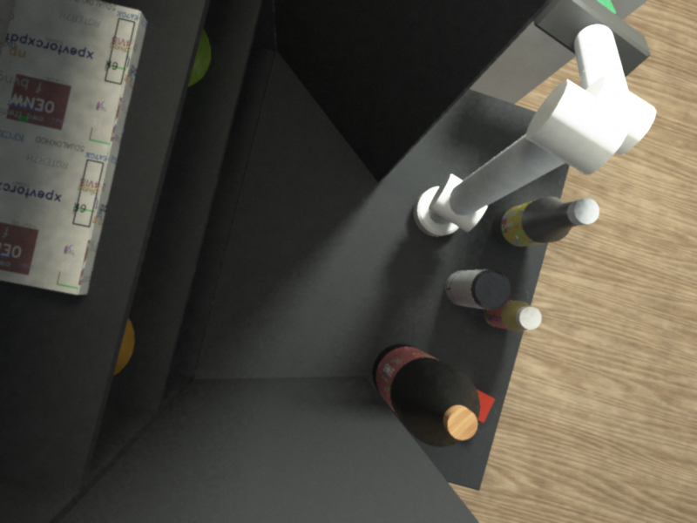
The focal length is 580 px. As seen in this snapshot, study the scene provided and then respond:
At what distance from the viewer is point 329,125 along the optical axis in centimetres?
87.4

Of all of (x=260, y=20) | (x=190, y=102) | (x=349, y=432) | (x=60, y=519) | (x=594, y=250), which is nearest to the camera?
(x=60, y=519)

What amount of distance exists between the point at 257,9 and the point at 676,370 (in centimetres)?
162.4

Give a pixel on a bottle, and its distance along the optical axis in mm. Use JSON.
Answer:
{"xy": [427, 395], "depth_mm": 613}

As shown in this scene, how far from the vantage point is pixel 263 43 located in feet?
2.739

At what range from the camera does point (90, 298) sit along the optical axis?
15.02 inches

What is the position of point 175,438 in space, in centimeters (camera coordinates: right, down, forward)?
(-15.6, 16.0, 52.5)

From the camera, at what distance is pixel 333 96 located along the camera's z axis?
77.0 centimetres

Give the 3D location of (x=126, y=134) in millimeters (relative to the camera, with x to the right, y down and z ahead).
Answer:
(-147, -84, 387)

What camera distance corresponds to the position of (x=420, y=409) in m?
0.613

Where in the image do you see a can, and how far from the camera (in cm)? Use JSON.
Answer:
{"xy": [478, 288], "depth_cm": 75.2}

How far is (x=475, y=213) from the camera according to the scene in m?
0.745

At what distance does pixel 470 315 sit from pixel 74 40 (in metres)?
0.668

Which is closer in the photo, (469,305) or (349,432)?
(349,432)

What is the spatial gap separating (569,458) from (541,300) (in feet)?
1.499

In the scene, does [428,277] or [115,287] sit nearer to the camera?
[115,287]

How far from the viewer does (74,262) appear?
36.5 cm

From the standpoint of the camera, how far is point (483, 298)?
2.468ft

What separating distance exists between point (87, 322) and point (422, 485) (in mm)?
253
